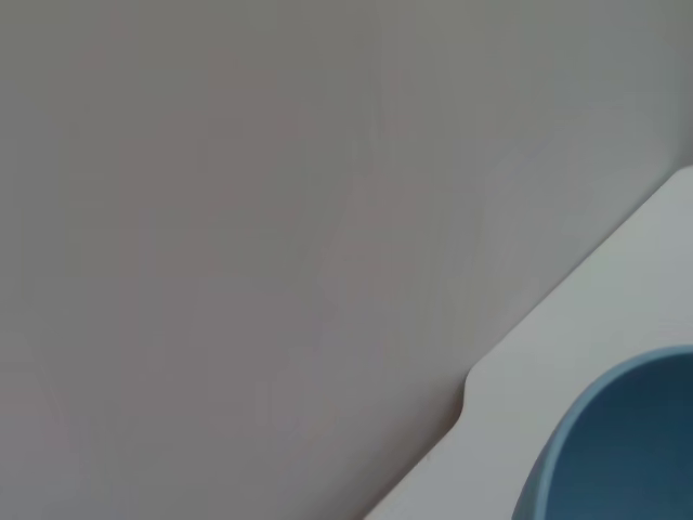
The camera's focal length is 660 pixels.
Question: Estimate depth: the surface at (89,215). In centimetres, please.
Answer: Looks like 26.1 centimetres.

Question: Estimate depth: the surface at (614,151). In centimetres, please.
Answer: Looks like 56.8 centimetres.

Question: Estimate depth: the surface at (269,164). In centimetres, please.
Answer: Looks like 31.5 centimetres.

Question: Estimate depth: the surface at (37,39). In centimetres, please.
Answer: Looks like 23.4 centimetres.

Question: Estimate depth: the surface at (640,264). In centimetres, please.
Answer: Looks like 55.1 centimetres.

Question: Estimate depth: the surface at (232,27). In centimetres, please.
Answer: Looks like 28.4 centimetres.

